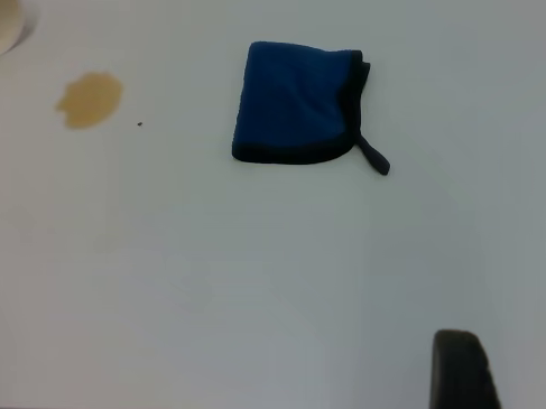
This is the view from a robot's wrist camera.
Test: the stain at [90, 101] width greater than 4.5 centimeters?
Yes
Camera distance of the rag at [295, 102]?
58.6 centimeters
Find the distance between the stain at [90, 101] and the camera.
60.2 centimeters
